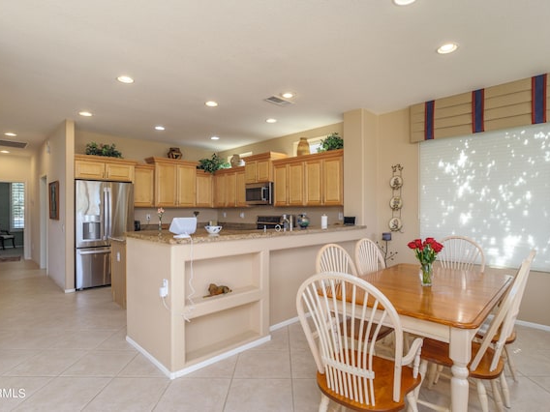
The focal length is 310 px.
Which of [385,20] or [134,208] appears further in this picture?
[134,208]

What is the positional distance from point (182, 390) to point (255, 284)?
44.9 inches

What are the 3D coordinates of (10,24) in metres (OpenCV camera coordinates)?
(-1.97, -1.35, 2.28)

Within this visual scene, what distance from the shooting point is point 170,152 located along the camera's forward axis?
6430 millimetres

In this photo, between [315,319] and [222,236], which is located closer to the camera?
[315,319]

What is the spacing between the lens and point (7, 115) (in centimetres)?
447

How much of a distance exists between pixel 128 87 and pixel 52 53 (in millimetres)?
856

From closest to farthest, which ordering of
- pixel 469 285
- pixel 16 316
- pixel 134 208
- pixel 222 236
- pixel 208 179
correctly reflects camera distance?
1. pixel 469 285
2. pixel 222 236
3. pixel 16 316
4. pixel 134 208
5. pixel 208 179

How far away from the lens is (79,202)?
495 cm

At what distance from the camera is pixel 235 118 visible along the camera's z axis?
15.8ft

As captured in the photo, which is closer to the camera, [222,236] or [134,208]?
[222,236]

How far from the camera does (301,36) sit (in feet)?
8.29

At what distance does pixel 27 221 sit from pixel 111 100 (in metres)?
6.03

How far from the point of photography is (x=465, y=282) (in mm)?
2377

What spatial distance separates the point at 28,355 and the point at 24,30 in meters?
2.72

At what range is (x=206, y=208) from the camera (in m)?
7.31

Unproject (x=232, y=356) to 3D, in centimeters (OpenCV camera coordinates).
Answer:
(-38, 134, 279)

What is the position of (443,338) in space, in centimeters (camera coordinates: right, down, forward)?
(83, 66, 158)

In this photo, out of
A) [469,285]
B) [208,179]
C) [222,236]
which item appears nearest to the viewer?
[469,285]

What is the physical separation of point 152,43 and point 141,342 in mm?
2625

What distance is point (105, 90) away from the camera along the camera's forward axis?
3579 mm

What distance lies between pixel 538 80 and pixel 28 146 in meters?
8.75

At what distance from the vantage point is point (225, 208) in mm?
7345
